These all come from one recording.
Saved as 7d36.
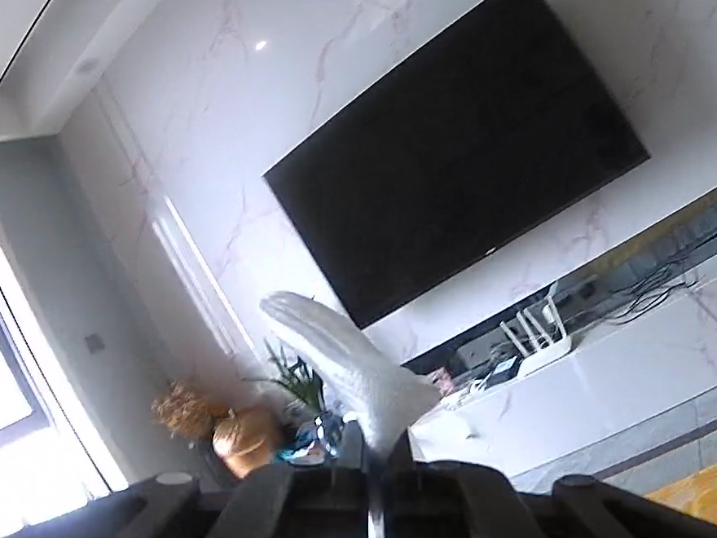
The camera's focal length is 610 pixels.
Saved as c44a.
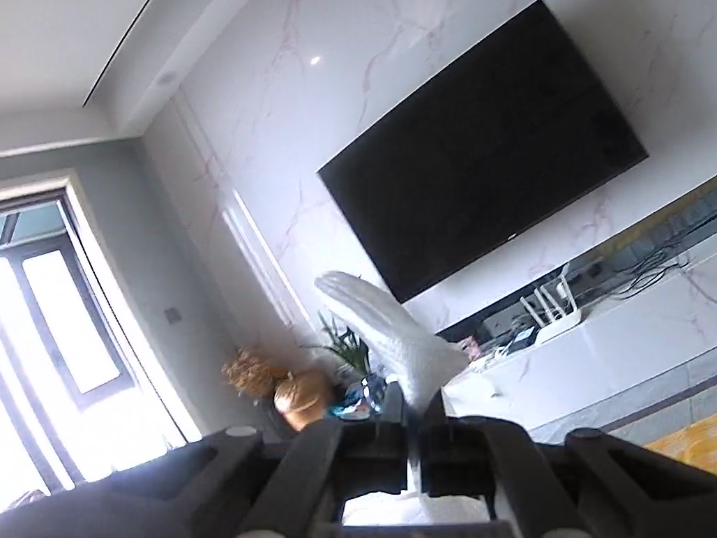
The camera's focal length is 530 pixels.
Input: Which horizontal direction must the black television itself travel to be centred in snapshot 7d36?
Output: Left.
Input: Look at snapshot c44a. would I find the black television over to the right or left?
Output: Right.
